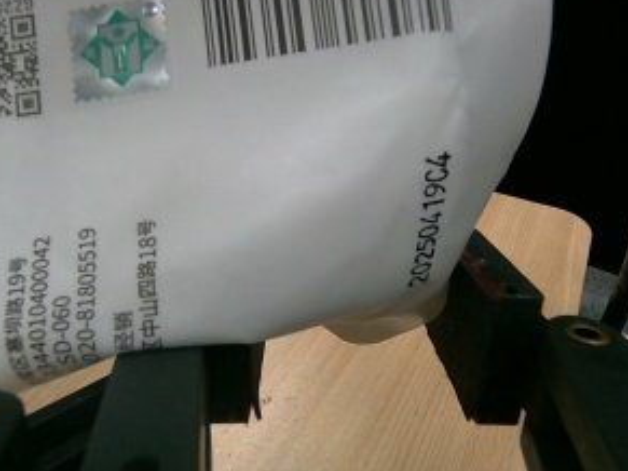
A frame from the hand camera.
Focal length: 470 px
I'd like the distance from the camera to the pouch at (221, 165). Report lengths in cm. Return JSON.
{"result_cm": 5.7}
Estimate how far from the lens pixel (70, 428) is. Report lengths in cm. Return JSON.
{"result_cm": 6.3}
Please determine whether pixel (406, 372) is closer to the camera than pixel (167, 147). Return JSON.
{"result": false}
